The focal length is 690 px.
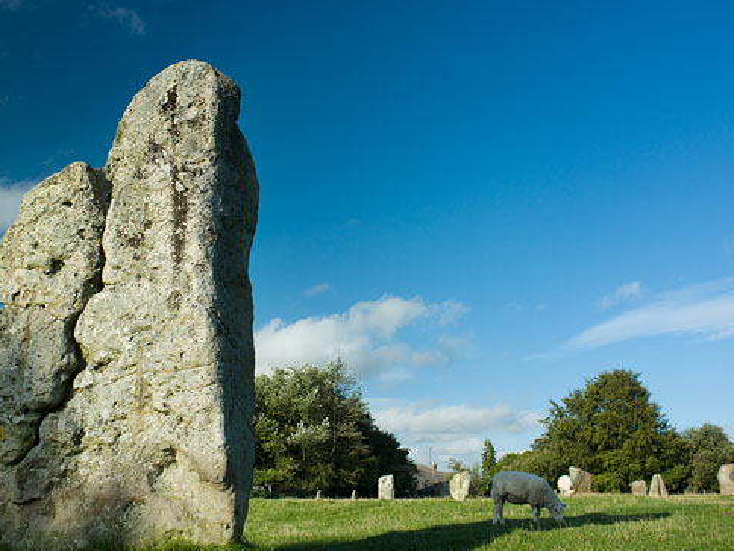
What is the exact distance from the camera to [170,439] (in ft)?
34.2

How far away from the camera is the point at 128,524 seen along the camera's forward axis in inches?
407

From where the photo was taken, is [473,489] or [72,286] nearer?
[72,286]

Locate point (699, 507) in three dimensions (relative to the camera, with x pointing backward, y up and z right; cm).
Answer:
(-2311, -760, 1086)

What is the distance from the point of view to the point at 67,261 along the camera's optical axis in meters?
11.6

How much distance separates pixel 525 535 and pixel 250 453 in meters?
7.24

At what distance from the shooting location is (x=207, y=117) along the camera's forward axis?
1169cm

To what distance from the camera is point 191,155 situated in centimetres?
1152

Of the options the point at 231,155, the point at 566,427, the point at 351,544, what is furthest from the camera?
the point at 566,427

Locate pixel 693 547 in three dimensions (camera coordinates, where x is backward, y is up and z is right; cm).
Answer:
(-1340, -516, 619)

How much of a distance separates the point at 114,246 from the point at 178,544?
4943 mm

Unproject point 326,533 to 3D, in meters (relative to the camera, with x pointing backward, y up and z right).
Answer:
(-17.12, -6.44, -1.03)

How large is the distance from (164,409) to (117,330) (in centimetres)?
159

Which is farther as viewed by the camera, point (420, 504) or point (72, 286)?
point (420, 504)

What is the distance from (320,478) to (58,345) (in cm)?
3583

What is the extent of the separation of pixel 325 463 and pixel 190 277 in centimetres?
3719

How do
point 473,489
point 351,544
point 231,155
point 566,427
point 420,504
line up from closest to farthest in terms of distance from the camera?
point 231,155, point 351,544, point 420,504, point 566,427, point 473,489

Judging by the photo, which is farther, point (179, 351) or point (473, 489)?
point (473, 489)

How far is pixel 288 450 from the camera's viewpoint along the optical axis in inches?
1810

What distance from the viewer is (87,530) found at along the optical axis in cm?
1036

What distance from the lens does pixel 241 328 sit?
1146 centimetres

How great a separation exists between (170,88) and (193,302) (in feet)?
13.1

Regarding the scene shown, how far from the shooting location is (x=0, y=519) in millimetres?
10743
